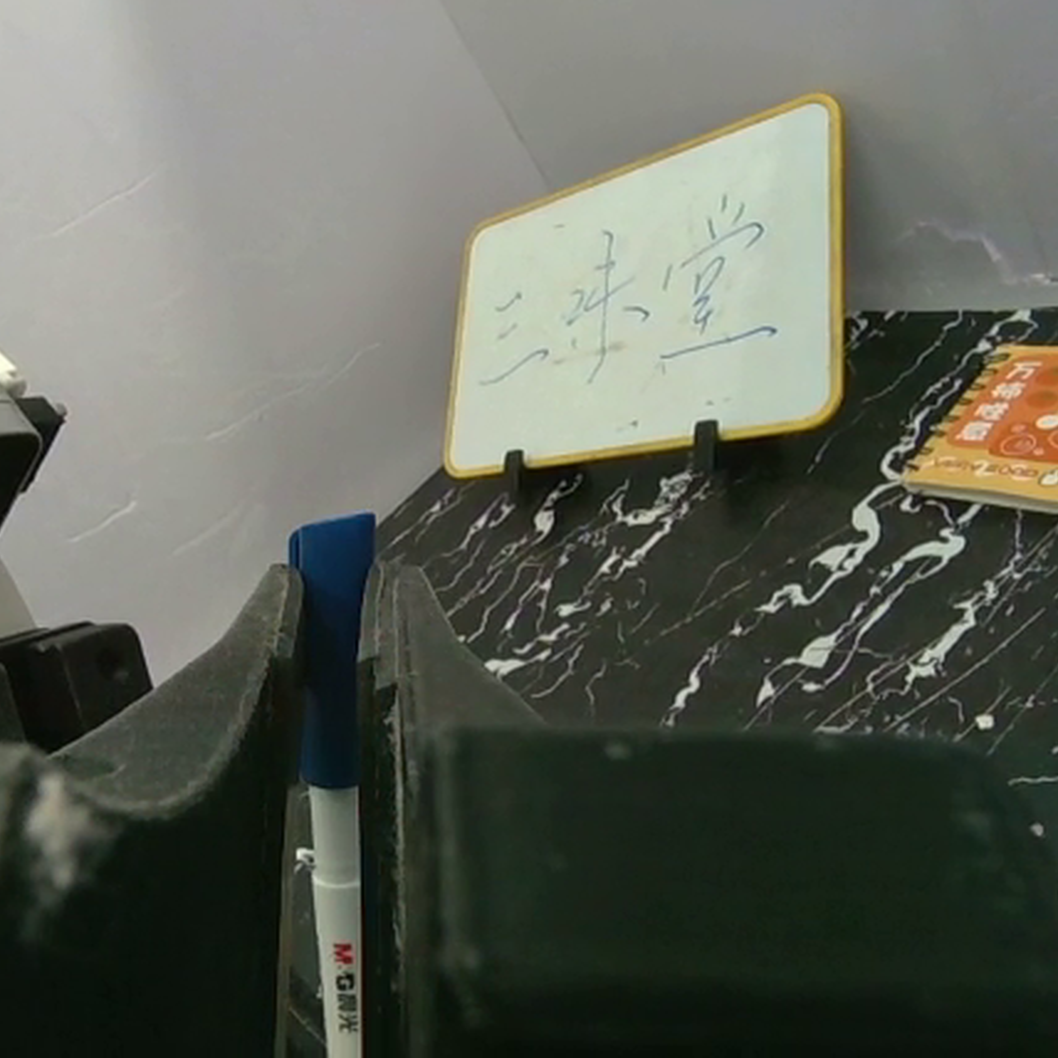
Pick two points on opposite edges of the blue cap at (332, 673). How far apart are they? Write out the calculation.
Real size ≈ 3.9 cm
Edges: (332, 520), (332, 787)
Apparent size = 787 − 520 = 267 px
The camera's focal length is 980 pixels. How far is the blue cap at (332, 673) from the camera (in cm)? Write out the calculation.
Distance = focal length × real size ÷ apparent size = 980 × 3.9 ÷ 267 = 14.3 cm
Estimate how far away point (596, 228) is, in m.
0.682
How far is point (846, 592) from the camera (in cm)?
45.2
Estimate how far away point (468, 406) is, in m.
0.730
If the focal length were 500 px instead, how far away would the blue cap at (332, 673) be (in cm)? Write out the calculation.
Distance = focal length × real size ÷ apparent size = 500 × 3.9 ÷ 267 = 7.3 cm
